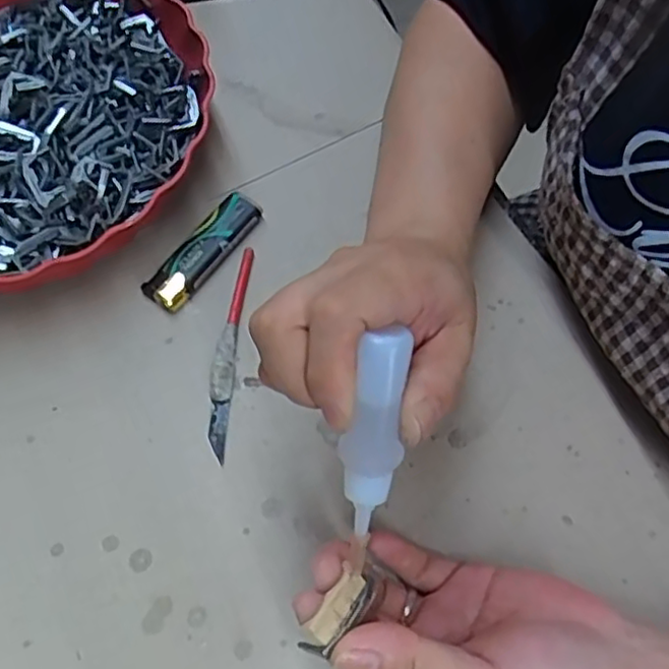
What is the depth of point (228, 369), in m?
0.356
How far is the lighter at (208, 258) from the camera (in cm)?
38.3
